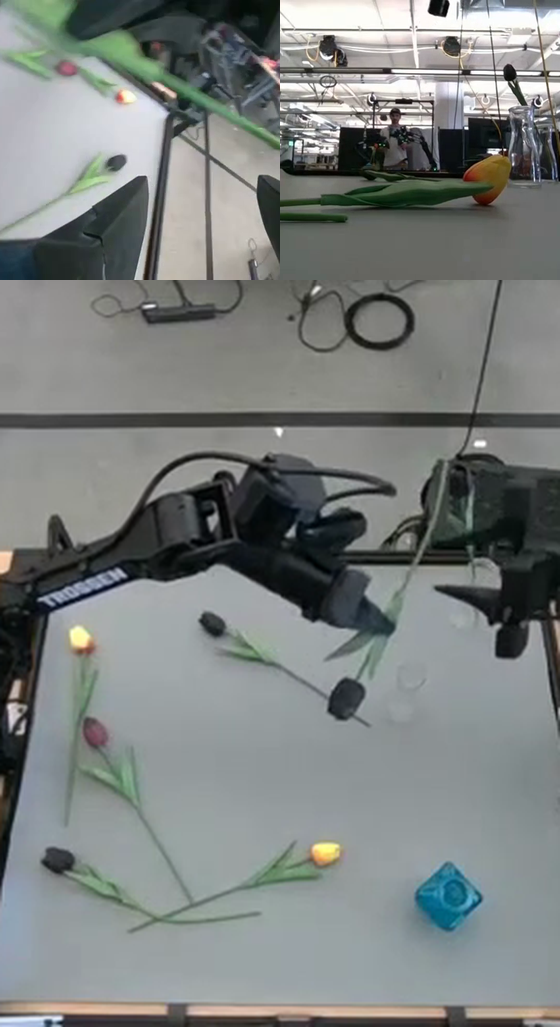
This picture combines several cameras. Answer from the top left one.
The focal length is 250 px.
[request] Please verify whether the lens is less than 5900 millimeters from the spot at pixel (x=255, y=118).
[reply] yes
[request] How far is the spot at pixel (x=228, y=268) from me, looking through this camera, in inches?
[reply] 73.7
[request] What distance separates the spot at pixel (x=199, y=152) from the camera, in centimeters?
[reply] 239.7
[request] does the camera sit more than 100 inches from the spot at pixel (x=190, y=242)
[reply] no
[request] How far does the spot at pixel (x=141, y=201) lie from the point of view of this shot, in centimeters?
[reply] 8.9
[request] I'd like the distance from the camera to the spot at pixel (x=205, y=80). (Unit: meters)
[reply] 2.260
